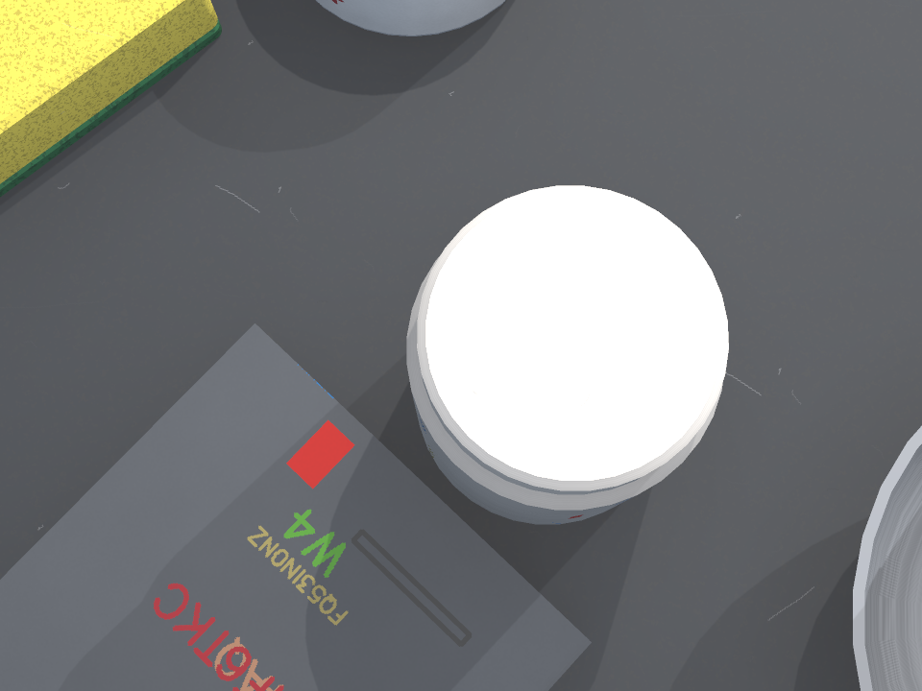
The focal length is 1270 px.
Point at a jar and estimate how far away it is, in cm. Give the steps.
Pixel: (566, 353)
Opposite edges: (511, 196), (622, 502)
Apparent size = √((622 − 511)² + (502 − 196)²) = 326 px
Physical size ≈ 7.4 cm
Distance = focal length × physical size ÷ apparent size = 1270 × 7.4 ÷ 326 = 28.8 cm
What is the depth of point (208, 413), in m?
0.352
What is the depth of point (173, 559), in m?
0.345
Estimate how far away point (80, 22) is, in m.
0.356
